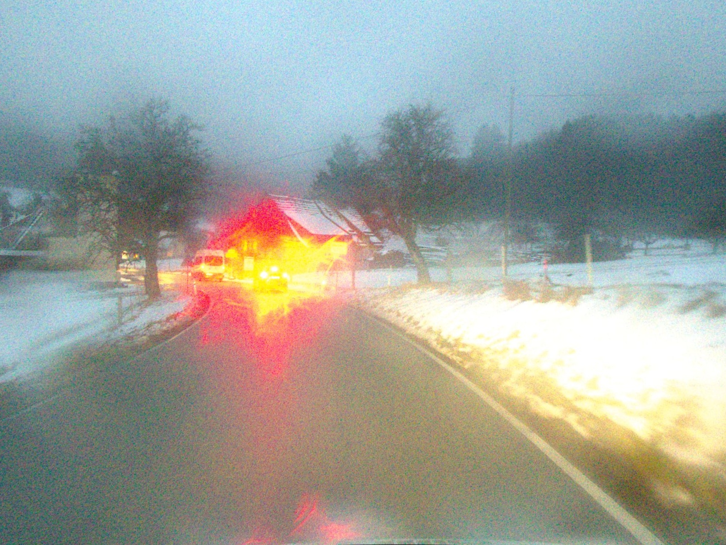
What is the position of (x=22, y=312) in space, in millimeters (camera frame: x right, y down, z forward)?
(-20278, 2281, 44561)

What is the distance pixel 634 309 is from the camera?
32.3ft

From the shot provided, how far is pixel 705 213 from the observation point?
232 feet

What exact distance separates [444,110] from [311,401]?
22.1 metres

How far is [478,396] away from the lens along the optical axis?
9.00m

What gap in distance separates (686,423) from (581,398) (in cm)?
194

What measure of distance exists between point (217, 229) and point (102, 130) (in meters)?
31.3

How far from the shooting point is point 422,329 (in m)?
17.8

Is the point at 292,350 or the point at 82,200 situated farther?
the point at 82,200

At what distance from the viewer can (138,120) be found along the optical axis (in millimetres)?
41086

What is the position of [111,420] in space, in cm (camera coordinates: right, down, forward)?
(-264, 149, 786)

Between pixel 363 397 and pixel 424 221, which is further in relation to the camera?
pixel 424 221

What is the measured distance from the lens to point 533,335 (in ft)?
37.5

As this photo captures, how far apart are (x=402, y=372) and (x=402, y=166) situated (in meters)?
18.3

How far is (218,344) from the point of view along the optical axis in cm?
1583

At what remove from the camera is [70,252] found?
52.8 metres

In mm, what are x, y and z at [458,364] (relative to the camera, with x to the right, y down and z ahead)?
(1603, 1465, 12228)

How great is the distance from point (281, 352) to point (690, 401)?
9193mm

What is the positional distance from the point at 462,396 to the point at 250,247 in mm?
65787

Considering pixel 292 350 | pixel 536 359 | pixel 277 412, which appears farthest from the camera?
pixel 292 350

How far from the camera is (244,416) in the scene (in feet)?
25.9

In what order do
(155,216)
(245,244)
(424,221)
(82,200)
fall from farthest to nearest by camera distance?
(245,244)
(82,200)
(155,216)
(424,221)

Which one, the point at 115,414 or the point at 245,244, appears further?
the point at 245,244
